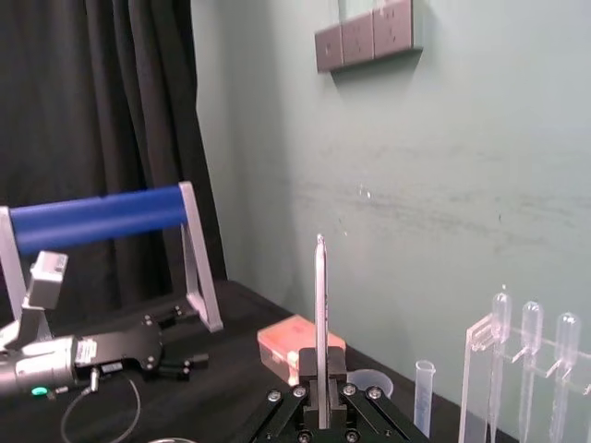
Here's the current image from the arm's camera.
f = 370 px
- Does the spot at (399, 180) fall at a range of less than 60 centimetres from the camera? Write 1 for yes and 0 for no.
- 0
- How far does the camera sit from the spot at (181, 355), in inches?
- Close to 24.5 inches.
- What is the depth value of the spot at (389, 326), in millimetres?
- Close to 910 millimetres.
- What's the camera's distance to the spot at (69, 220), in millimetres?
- I'd say 581 millimetres.
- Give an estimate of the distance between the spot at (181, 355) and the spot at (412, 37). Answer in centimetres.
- About 69.3 centimetres apart.
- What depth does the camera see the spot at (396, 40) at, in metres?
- The depth is 0.671 metres.
